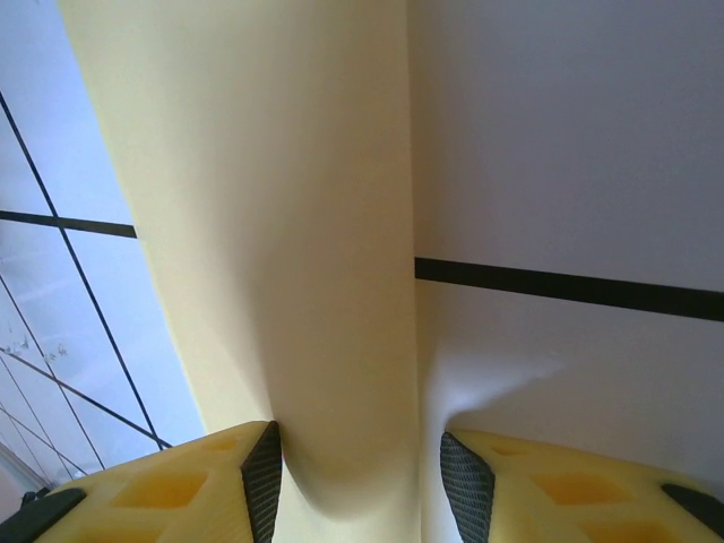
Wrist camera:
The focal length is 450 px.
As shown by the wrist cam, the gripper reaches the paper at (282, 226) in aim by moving up.
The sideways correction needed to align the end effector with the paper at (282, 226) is 0.015 meters to the left.
